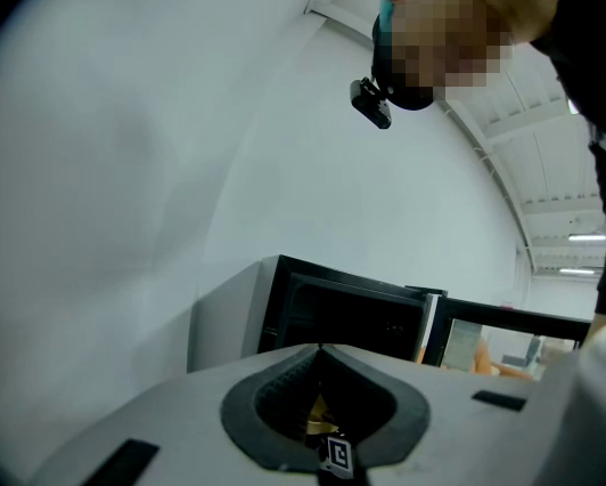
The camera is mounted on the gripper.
Determine whether pixel x=444, y=134 or pixel x=211, y=128 is closer to the camera.
Answer: pixel x=211, y=128
what depth is pixel x=344, y=226 at
In centimetres, please. Round it.
Answer: about 65 centimetres
Give me the direct distance from pixel x=211, y=128 to pixel x=344, y=226. In centimetres, please. Round it.
Answer: about 58 centimetres
How far away does pixel x=456, y=131 sit from the point where this was shot (centimetres)? Round it.
Answer: about 112 centimetres
